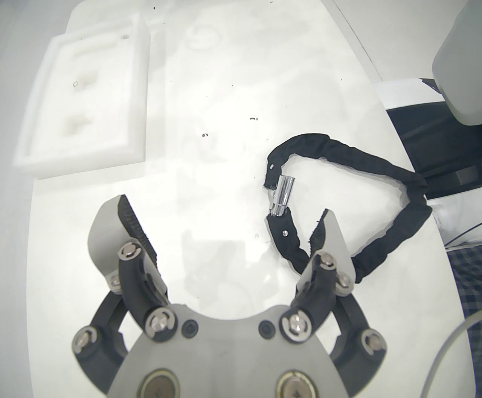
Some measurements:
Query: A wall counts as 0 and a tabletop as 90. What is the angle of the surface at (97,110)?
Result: 86°
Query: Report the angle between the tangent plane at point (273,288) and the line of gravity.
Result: 90°
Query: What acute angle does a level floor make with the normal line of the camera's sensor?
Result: 74°
